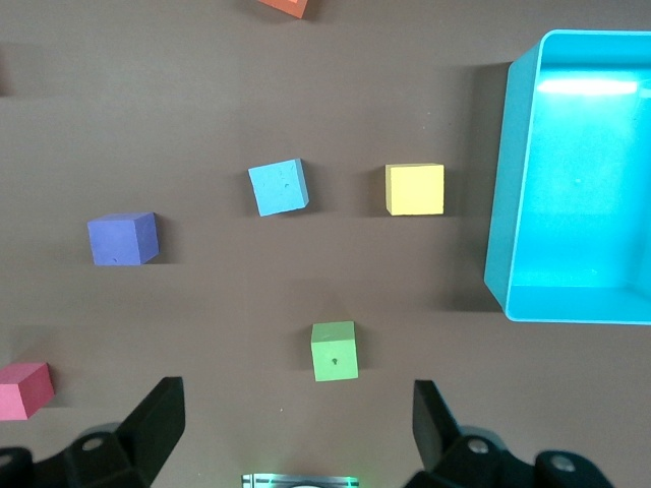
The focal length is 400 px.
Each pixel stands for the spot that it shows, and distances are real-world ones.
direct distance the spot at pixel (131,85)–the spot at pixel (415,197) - 39.7 centimetres
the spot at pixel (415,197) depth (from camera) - 47.9 centimetres
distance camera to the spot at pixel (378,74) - 50.3 centimetres
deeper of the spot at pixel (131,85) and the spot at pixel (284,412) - the spot at pixel (284,412)
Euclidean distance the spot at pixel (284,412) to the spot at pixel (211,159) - 40.6 centimetres
